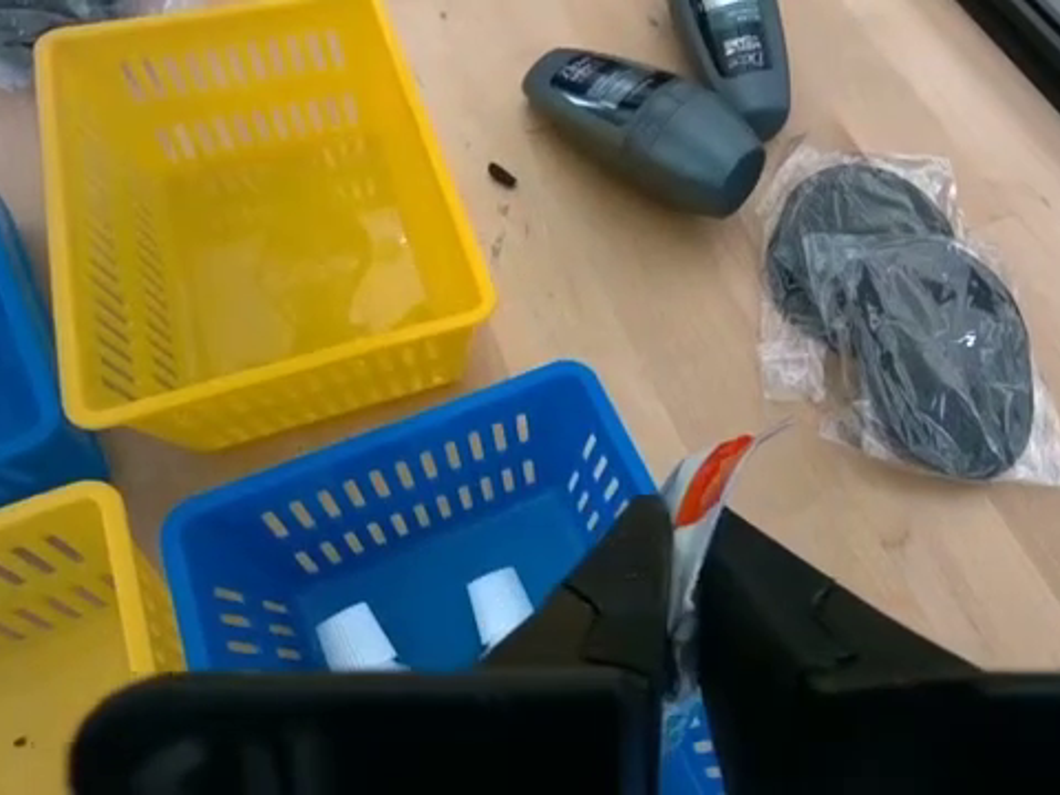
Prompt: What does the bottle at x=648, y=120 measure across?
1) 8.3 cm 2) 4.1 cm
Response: 2)

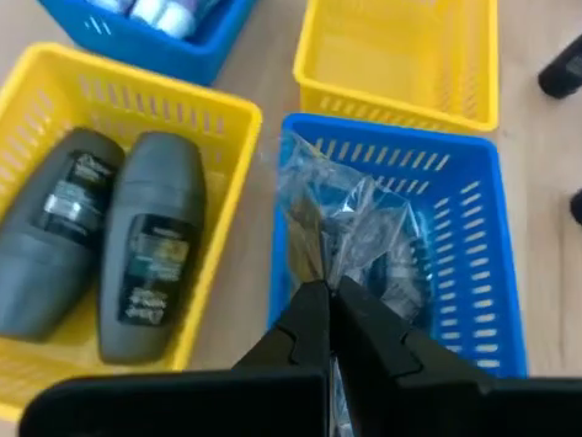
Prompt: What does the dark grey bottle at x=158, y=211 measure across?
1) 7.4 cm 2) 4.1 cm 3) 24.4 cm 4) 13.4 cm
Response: 2)

